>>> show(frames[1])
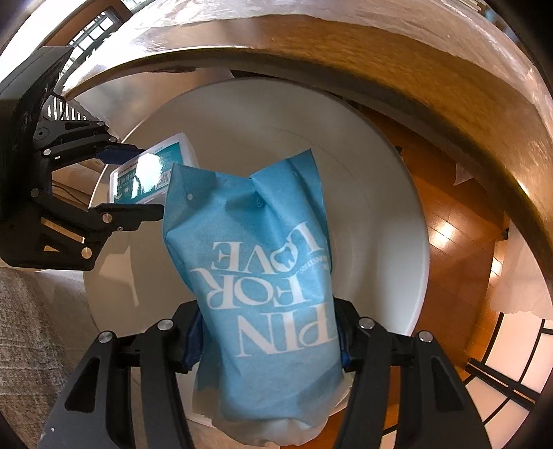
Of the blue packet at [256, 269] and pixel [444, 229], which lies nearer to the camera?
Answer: the blue packet at [256, 269]
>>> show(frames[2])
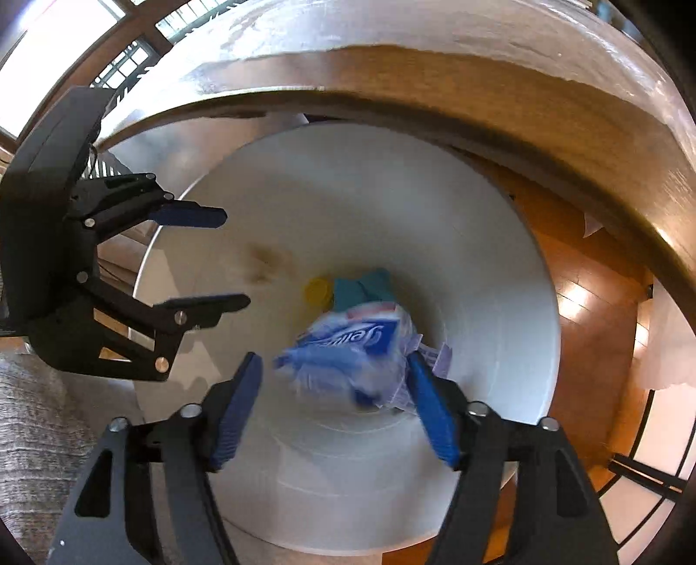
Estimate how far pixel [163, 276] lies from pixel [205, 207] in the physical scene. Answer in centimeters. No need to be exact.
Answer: 6 centimetres
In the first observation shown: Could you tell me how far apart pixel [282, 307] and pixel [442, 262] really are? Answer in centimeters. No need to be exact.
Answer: 88 centimetres
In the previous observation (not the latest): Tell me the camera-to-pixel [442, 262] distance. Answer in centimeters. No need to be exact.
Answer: 63 centimetres
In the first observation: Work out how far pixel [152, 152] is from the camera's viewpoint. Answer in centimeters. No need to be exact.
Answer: 11 centimetres
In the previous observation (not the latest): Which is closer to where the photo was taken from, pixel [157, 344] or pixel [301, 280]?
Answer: pixel [157, 344]
